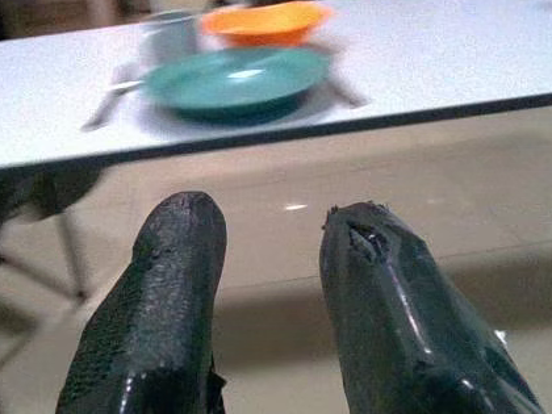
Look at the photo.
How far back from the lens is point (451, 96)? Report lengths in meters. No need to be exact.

0.62 m, roughly.

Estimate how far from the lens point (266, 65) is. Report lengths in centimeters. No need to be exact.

72 cm from the camera.

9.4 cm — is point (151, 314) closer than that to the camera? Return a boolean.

true

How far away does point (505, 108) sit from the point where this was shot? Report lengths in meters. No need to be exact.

Maybe 0.60 m.

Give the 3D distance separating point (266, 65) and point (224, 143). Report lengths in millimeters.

Around 188 mm, point to point.

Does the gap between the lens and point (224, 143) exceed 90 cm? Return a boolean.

false

